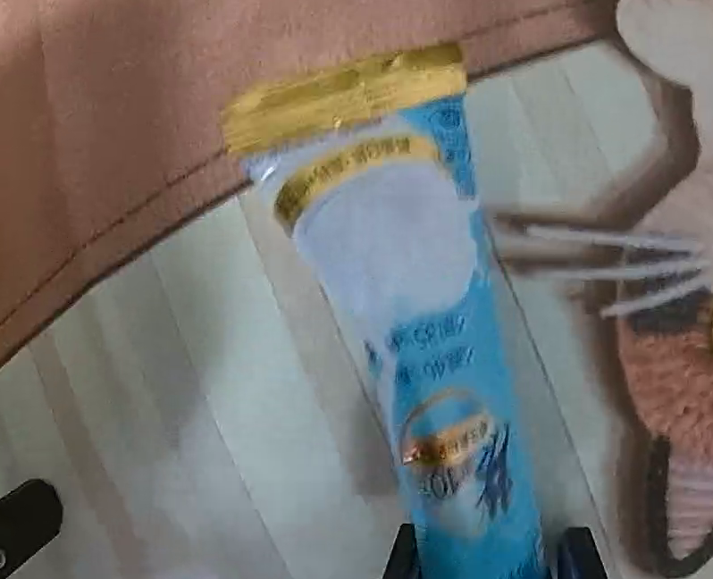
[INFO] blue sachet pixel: (x=443, y=367)
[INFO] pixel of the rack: Not in this picture
